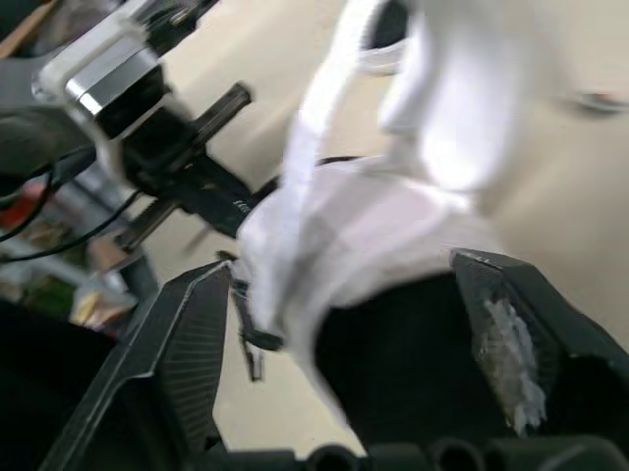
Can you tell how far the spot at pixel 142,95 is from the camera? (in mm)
182 mm, roughly.
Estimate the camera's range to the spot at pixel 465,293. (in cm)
Roughly 9.2 cm from the viewpoint.
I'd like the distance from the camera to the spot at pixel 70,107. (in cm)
I'd estimate 16.9 cm.
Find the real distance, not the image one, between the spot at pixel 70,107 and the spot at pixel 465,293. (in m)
approx 0.179 m
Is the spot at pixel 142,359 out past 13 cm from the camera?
no
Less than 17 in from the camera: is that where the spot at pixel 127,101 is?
yes
